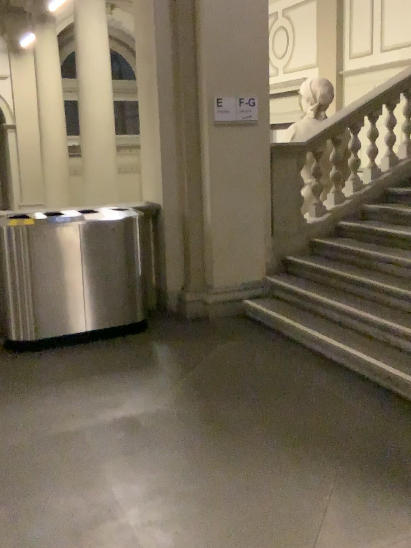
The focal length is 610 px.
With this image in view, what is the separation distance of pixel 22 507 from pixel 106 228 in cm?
255

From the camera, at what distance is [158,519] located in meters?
2.60

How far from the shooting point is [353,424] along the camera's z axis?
3359 mm

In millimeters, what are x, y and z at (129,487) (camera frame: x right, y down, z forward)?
(-342, 961, 2845)

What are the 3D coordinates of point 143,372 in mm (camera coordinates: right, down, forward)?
(-419, 668, 4242)

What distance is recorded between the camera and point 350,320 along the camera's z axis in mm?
4633

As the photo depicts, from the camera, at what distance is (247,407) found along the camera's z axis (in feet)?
11.9

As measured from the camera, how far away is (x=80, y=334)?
4968mm

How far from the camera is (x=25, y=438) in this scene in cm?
334

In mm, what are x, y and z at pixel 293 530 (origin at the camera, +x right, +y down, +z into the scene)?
(348, 1012, 2486)

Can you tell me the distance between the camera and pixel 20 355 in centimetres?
466

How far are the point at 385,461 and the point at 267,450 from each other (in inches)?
22.4

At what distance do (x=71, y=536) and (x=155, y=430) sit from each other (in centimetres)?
93

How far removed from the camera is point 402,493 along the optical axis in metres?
2.71

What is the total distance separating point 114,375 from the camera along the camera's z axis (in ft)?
13.8
